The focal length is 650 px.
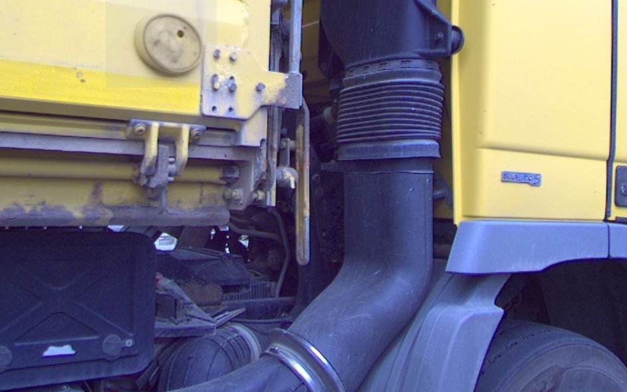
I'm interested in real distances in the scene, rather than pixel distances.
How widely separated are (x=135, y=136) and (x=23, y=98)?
269 millimetres

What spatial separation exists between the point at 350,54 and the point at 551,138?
573 millimetres

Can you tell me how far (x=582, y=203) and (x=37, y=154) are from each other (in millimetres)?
1409

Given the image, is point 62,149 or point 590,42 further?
point 590,42

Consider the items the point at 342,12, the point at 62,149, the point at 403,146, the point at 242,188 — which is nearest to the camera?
the point at 62,149

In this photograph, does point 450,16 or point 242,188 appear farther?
point 242,188

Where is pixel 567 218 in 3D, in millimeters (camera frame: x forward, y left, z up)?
(1910, -691, -57)

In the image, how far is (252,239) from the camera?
8.86ft

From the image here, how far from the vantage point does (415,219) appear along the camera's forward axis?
77.4 inches

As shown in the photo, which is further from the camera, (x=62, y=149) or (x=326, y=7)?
(x=326, y=7)

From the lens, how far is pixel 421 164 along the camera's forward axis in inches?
68.2

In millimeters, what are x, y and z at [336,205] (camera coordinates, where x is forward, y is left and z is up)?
(1807, -59, -24)

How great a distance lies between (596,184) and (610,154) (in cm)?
9

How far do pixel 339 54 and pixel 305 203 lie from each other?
1.81 ft

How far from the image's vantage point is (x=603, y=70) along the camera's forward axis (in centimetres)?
187

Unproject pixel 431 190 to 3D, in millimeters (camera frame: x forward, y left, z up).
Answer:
(1767, -302, 14)

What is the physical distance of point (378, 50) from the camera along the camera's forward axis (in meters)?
1.79

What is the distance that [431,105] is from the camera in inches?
66.4

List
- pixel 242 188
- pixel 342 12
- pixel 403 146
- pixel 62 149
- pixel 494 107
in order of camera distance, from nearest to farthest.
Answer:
1. pixel 62 149
2. pixel 494 107
3. pixel 403 146
4. pixel 342 12
5. pixel 242 188

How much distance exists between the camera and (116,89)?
1.40 m

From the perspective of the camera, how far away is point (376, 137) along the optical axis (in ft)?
5.29

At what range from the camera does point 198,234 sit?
3.15 meters

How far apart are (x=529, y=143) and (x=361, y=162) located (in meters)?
0.41
